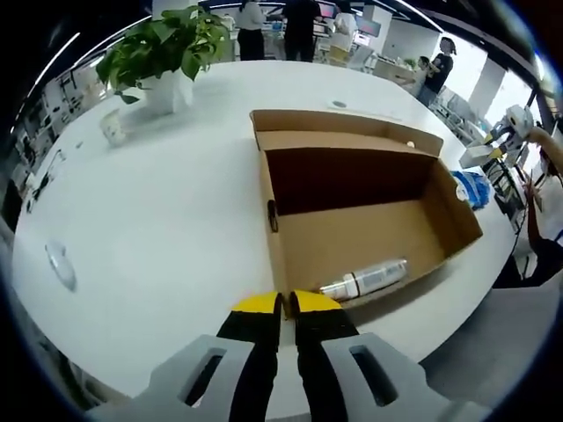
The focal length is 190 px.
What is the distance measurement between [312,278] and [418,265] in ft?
0.545

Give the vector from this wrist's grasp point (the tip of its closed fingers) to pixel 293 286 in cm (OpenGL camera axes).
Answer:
(0.9, -3.4, -6.7)

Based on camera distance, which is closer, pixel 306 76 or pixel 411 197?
pixel 411 197

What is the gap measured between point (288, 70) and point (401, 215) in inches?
28.46

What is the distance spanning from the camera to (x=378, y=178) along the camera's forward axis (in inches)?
9.63

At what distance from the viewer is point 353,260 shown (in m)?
0.214

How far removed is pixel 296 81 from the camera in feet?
1.788

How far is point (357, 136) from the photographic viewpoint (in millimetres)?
323

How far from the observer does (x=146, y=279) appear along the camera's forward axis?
0.172m

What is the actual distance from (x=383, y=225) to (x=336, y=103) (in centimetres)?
39.6

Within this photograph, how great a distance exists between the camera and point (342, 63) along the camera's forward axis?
1835 millimetres

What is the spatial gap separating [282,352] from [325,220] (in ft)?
0.568

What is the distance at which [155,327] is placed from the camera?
0.468 feet

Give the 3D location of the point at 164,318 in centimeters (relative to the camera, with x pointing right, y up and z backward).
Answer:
(-14.3, -12.8, -15.2)

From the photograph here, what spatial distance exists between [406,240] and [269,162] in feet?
0.744

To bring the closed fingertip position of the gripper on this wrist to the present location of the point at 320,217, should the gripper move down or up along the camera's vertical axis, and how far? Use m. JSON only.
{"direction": "up", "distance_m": 0.039}

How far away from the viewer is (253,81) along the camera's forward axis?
0.518 metres

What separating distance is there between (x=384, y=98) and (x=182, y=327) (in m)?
0.911

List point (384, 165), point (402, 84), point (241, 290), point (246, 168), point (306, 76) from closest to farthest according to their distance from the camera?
point (241, 290) < point (384, 165) < point (246, 168) < point (306, 76) < point (402, 84)

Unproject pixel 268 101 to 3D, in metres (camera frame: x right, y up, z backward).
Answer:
(-0.050, 0.281, -0.426)

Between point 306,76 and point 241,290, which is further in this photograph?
point 306,76

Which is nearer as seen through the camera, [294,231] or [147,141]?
[294,231]

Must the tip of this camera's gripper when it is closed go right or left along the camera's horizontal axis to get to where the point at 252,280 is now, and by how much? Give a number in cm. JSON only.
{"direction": "left", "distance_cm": 3.7}

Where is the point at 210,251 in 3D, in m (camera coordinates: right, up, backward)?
(-0.093, -0.052, -0.207)

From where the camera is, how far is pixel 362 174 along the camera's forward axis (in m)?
0.233

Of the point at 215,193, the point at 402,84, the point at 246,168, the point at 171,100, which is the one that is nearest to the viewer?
the point at 215,193

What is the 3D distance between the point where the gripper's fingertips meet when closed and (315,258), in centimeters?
9.5
